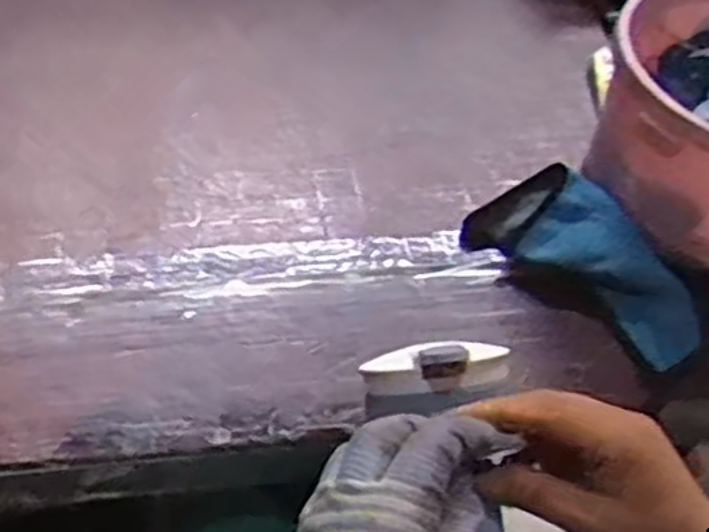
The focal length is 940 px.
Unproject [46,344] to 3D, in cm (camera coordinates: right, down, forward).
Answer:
(-20.8, 5.3, 62.8)

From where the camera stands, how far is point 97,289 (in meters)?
0.659

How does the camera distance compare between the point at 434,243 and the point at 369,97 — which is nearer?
the point at 434,243

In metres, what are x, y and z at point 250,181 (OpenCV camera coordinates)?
(-0.083, -0.067, 0.746)

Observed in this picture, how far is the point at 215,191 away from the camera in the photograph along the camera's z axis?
0.737 meters

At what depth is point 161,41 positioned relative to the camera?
88.2 cm

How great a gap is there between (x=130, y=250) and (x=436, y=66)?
13.04 inches

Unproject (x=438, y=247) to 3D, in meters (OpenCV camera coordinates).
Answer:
(0.063, -0.014, 0.709)

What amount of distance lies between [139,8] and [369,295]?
0.415 meters

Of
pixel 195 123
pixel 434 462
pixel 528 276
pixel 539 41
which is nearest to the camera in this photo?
pixel 434 462

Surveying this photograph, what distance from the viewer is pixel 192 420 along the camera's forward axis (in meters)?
0.601

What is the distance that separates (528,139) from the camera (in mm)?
810

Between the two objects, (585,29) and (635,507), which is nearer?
(635,507)

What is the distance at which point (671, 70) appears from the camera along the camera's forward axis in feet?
2.504

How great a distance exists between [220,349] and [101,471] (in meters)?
0.111

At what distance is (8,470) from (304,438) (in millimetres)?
184

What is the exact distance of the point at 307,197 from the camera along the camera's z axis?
0.740m

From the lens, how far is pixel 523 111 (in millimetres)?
832

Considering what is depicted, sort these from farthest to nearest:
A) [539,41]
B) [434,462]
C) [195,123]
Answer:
[539,41] → [195,123] → [434,462]

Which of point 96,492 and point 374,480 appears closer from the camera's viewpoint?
point 374,480

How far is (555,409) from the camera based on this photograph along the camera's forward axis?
1.433 feet

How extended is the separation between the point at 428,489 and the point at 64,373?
31.2 cm

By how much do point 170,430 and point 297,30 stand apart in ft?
1.501
